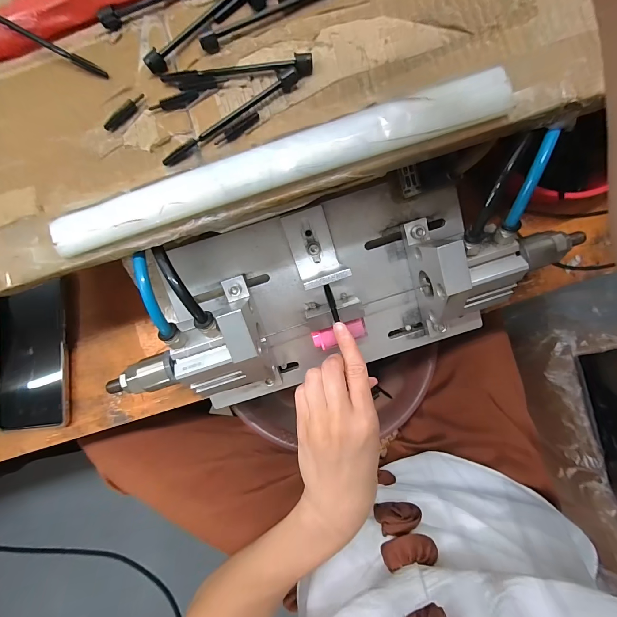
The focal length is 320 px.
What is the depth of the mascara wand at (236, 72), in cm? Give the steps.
Edges: (161, 82), (312, 63)
Physical size ≈ 9.9 cm
Size in pixels = √((312 - 161)² + (82 - 63)²) = 152 px
Depth = focal length × physical size / size in pixels = 320 × 9.9 / 152 = 20.8 cm
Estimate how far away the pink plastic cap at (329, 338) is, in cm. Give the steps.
Edges: (313, 343), (365, 327)
Physical size ≈ 4.8 cm
Size in pixels = √((365 - 313)² + (343 - 327)²) = 54 px
Depth = focal length × physical size / size in pixels = 320 × 4.8 / 54 = 28.4 cm
